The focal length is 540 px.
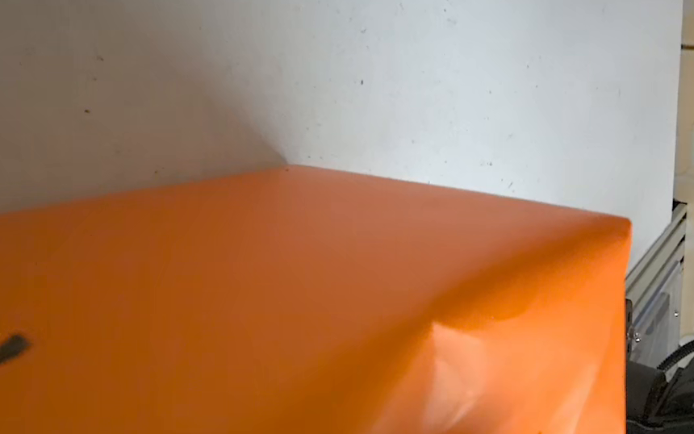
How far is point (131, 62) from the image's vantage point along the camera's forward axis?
0.585 ft

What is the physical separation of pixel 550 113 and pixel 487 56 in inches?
3.15

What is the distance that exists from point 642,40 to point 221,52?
1.255 feet

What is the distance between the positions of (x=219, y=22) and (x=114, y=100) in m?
0.039

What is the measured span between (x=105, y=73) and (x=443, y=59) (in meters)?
0.144

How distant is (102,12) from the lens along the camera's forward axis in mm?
172

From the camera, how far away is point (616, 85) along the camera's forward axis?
401 millimetres

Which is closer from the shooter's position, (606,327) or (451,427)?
(451,427)

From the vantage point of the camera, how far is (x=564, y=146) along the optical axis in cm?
35.6

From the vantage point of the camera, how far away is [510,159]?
0.314 meters

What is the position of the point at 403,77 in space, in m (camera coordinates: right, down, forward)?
(0.027, -0.058, 0.246)

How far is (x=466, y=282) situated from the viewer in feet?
0.318

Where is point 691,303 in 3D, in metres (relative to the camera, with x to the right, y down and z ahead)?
(0.470, 0.113, 0.643)

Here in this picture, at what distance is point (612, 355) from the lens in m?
0.113

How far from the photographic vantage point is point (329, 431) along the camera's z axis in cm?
7.6

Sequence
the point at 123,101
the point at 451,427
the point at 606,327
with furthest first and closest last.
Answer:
the point at 123,101 → the point at 606,327 → the point at 451,427

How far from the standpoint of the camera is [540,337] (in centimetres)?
9.8

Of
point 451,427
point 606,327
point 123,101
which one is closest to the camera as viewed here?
point 451,427

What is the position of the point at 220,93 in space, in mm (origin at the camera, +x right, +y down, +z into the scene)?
(-37, -37, 195)

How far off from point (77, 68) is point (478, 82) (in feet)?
0.589

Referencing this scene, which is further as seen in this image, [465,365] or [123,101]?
[123,101]

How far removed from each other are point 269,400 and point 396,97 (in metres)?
0.184
